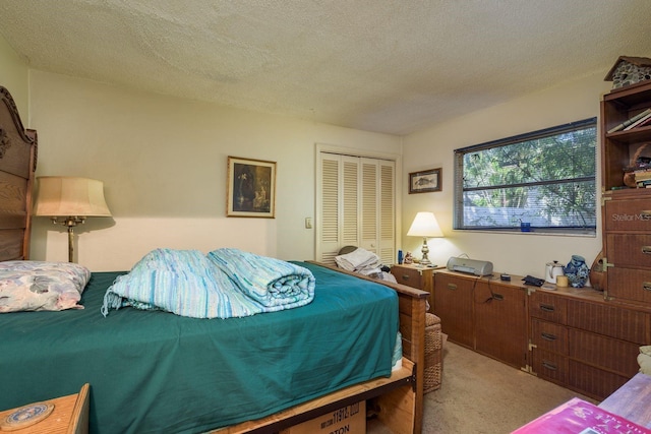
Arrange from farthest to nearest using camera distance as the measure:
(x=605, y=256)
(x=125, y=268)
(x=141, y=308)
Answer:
(x=125, y=268)
(x=605, y=256)
(x=141, y=308)

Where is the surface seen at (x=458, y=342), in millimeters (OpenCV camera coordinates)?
(1297, 1222, 2836)

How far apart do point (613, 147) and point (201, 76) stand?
3122mm

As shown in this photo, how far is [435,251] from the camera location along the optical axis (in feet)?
11.7

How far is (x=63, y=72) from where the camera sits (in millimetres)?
2297

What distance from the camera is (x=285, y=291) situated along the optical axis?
4.55ft

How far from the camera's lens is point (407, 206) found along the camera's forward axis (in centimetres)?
398

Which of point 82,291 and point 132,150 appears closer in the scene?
point 82,291

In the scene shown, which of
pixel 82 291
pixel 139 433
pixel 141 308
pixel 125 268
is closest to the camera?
pixel 139 433

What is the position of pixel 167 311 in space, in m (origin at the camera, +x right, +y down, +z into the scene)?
(-0.67, 0.40, 1.23)

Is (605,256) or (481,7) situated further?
(605,256)

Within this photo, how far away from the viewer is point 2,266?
1.32 metres

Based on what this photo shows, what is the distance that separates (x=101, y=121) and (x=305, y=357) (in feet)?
8.48

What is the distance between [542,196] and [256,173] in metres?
2.77

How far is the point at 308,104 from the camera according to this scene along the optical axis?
292cm

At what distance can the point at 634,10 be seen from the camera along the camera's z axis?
1.60 metres

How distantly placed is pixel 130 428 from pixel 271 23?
2048 mm

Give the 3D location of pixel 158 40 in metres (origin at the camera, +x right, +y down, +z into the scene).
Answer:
(-1.09, -1.15, 1.88)

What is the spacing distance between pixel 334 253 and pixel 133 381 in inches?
104

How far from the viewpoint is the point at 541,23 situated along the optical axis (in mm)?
1726

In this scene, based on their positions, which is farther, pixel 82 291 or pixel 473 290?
pixel 473 290

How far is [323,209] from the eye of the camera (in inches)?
137

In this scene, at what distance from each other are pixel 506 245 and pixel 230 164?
113 inches
